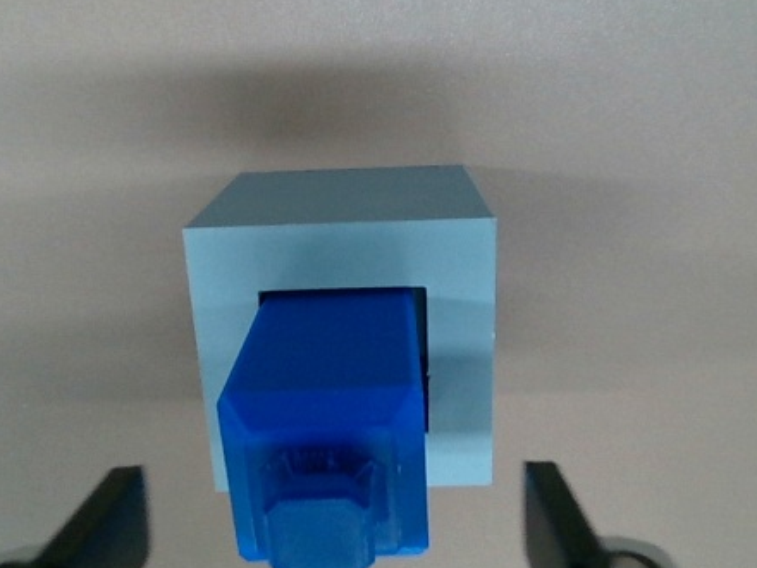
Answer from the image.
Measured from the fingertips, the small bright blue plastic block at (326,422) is 2cm away.
